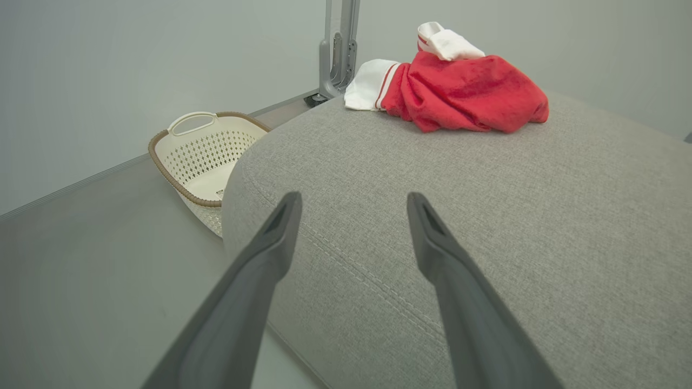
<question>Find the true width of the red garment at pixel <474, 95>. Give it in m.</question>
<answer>roughly 0.069 m</answer>
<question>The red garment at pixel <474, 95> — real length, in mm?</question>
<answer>Roughly 166 mm.</answer>
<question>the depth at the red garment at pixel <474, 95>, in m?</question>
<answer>Estimated at 0.270 m.</answer>
